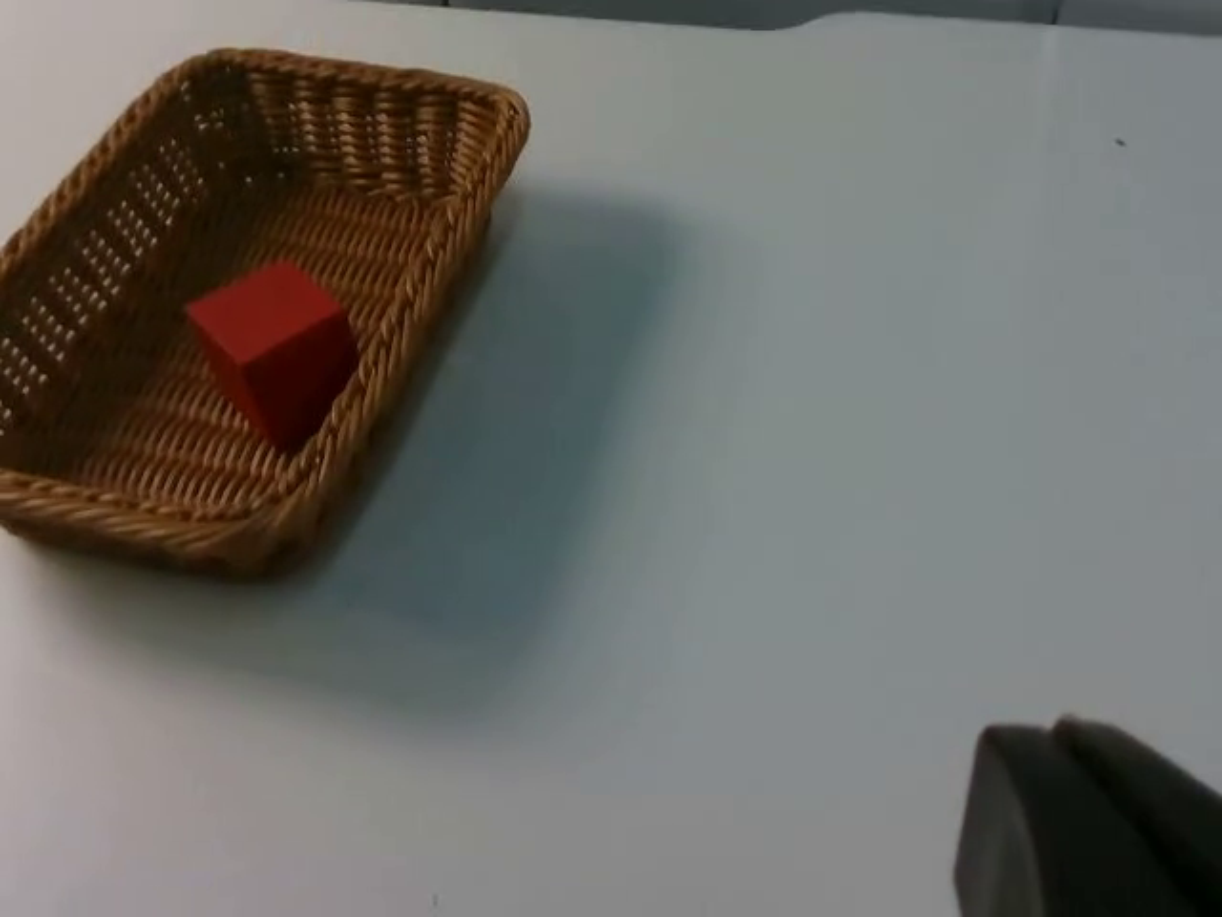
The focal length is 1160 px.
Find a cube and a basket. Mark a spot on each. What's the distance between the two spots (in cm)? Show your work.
Cube: at (273, 348), depth ~ 48.6 cm
Basket: at (424, 287), depth ~ 51.5 cm
Difference across the image ~ 6.6 cm
Depth difference = 51.5 - 48.6 = 2.9 cm
Distance = sqrt(difference across the image**2 + depth difference**2) = sqrt(6.6**2 + 2.9**2) = 7.2 cm
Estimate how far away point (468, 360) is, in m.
0.55
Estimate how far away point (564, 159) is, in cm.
65.1
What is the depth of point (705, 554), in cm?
47.8
